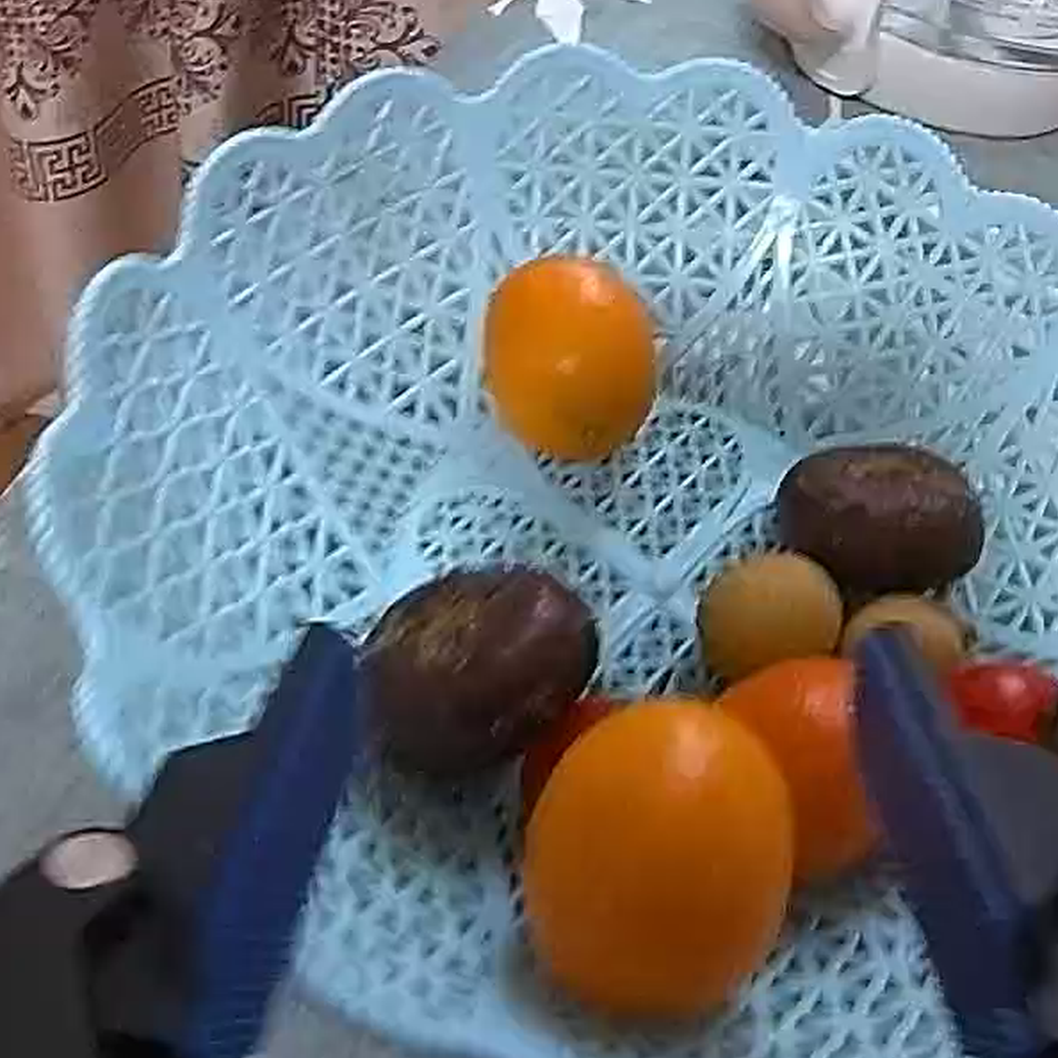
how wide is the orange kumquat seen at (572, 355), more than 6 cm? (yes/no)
No
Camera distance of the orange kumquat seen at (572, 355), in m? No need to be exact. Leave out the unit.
0.21
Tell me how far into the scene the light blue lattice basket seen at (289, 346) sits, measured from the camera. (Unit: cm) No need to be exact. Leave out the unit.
21
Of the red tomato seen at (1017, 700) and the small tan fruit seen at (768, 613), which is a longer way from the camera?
small tan fruit
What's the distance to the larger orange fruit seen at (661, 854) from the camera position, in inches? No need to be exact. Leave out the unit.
5
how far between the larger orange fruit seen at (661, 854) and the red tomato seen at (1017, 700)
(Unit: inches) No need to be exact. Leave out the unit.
3
